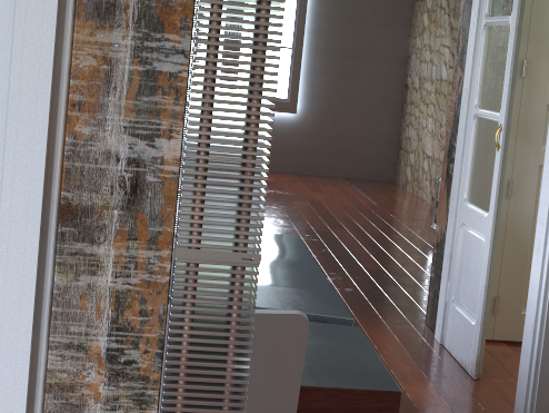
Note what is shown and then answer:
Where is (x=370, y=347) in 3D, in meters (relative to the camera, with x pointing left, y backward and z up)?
(-0.24, -2.46, -0.35)

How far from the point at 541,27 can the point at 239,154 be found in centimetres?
388

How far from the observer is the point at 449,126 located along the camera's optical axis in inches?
201

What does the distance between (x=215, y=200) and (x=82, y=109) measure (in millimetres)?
212

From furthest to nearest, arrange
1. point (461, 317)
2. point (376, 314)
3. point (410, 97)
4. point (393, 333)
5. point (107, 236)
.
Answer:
point (410, 97), point (376, 314), point (393, 333), point (461, 317), point (107, 236)

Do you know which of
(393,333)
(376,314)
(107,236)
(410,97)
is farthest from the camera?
(410,97)

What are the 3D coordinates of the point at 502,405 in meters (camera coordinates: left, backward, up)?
(-0.95, -4.14, -0.82)

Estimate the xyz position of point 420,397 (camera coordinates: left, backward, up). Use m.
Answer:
(-0.60, -4.13, -0.79)

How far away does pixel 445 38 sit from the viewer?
9.62 metres

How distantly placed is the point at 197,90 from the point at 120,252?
24cm

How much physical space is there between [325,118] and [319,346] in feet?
28.9

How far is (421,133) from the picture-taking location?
1030 centimetres

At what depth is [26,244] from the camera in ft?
4.29

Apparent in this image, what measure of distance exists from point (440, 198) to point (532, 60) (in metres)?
0.86

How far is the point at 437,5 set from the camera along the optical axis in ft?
32.8

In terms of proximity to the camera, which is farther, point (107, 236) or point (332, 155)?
point (332, 155)

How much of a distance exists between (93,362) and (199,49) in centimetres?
44

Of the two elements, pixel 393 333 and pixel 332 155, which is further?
pixel 332 155

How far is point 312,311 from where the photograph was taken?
2749 mm

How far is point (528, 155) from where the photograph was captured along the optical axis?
16.1ft

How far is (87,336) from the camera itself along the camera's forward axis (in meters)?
1.32

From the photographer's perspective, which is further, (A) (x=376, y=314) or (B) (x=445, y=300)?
(A) (x=376, y=314)

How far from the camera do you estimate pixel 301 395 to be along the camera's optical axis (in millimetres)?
2144
